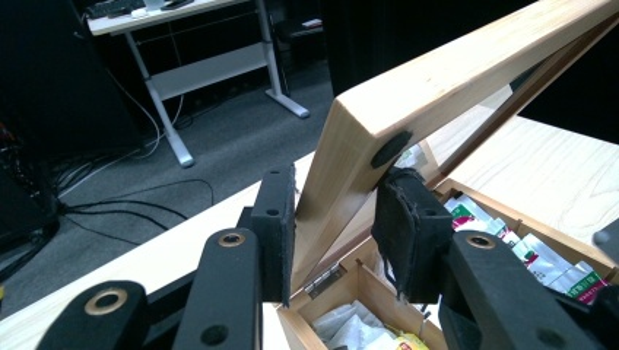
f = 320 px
is the lid @ [438, 80] more distant from the lens than the point at [189, 178]
Answer yes or no. Answer: no
Can you tell how far the point at [340, 296] is from the camera? Report lengths in mm. Answer: The picture puts the point at [340, 296] at a depth of 280 mm.
The point at [396, 232] vs the point at [362, 274]: is the first one nearer the camera? Answer yes or no. Answer: yes
which one is more distant the point at [140, 118] or the point at [321, 180] Answer: Comparing how far the point at [140, 118] and the point at [321, 180] are from the camera, the farther is the point at [140, 118].
Say the depth of the point at [532, 193]. Report lengths in mm. Answer: The distance between the lens and the point at [532, 193] is 417 mm.
I want to know how far the lid @ [438, 80] is from the point at [362, 274]. Report lengths in mm. Answer: The lid @ [438, 80] and the point at [362, 274] are 233 mm apart.
Distance of the point at [340, 296] relative to the point at [140, 118]? Report lengths in mm. Answer: The direct distance between the point at [140, 118] and the point at [340, 296] works out to 1985 mm.
